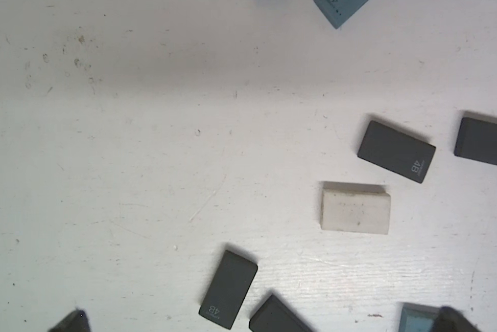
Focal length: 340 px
[request] Which word wrongly describes where the off-white eraser at column 355, row 212 is relative to the black eraser at column 276, row 325, left or right?
[reply] left
[request] In image pixels, stepping by dx = x of the dark eraser at column 402, row 154 minus x of the black eraser at column 276, row 325 moves you which way, left or right?
[reply] right
[request] In pixel coordinates where y counts downward from the top row, which of the off-white eraser at column 355, row 212 or the dark eraser at column 402, row 154 has the larger y value?
[reply] the off-white eraser
